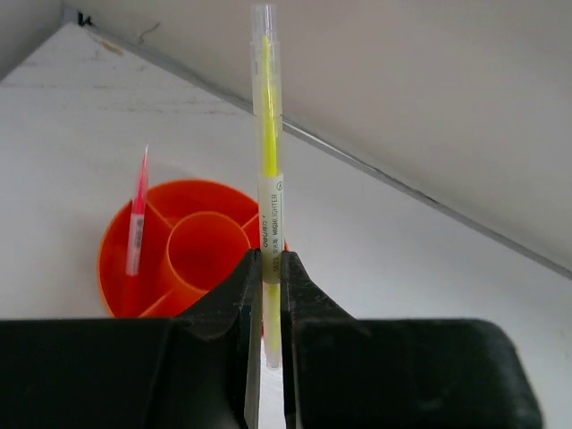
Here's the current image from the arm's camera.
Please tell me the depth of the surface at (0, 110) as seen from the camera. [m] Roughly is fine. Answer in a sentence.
Looking through the camera, the surface at (0, 110) is about 0.35 meters away.
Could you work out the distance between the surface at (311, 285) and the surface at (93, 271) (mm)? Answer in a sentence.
Measured in 3D, the distance from the surface at (311, 285) to the surface at (93, 271) is 290 millimeters.
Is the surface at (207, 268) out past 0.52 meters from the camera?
No.
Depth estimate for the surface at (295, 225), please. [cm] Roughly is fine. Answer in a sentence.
The surface at (295, 225) sits 43 centimeters from the camera.
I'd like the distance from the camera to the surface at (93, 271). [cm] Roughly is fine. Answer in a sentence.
The surface at (93, 271) is at a depth of 32 centimeters.
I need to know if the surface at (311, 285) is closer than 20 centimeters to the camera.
Yes.
